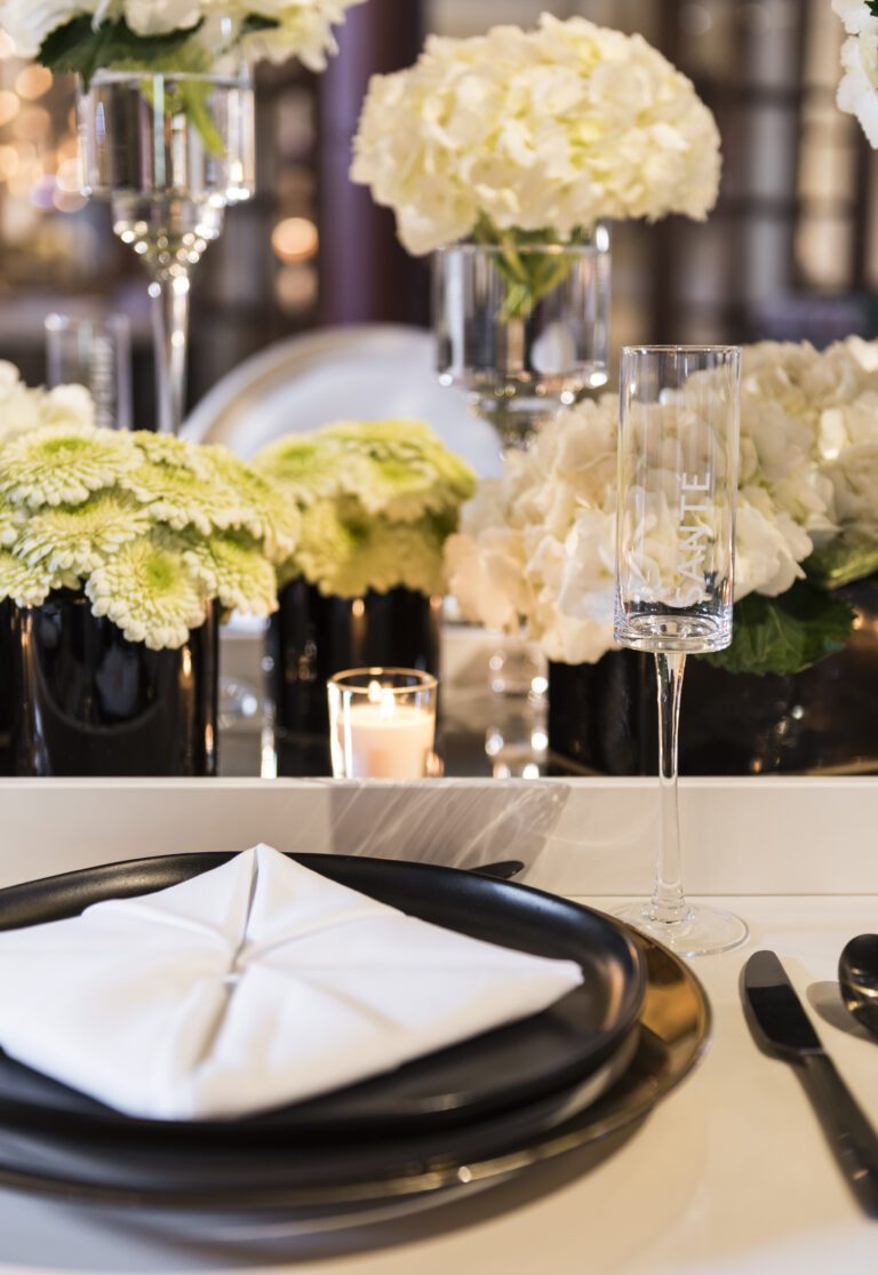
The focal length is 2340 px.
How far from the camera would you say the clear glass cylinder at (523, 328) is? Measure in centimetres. about 145 cm
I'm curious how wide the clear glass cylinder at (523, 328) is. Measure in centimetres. about 11 cm
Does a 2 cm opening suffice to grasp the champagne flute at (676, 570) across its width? no
